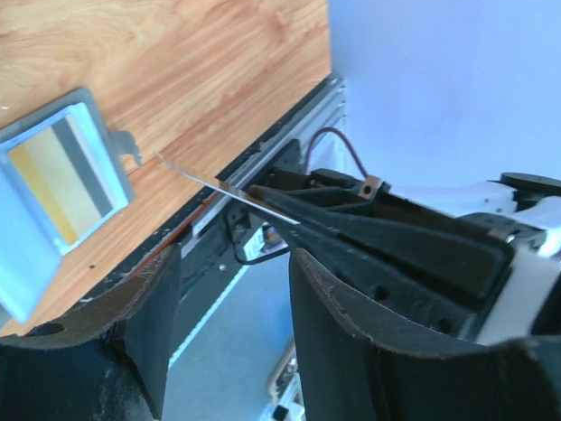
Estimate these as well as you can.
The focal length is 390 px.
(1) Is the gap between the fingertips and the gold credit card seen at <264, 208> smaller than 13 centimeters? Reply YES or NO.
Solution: YES
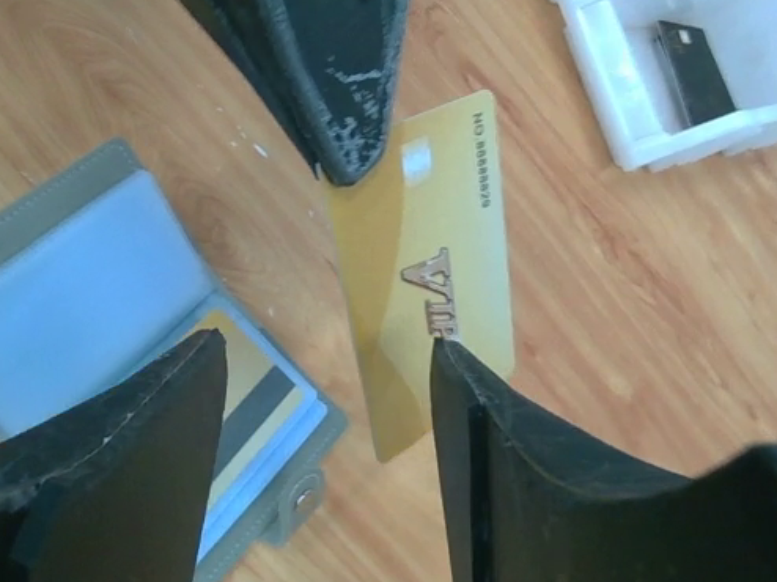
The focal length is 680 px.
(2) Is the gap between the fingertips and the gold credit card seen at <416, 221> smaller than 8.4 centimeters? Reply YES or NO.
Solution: YES
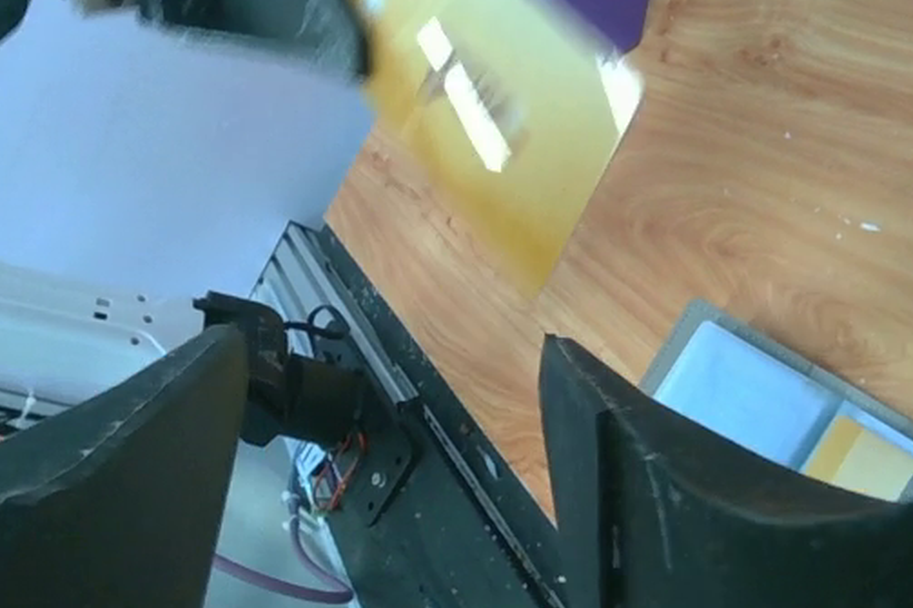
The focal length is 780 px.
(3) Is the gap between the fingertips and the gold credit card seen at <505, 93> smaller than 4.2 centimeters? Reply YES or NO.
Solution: NO
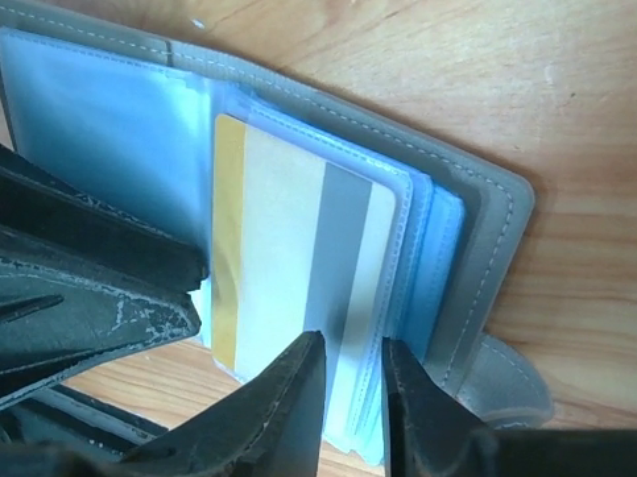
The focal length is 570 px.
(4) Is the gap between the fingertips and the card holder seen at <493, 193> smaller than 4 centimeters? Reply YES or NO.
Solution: NO
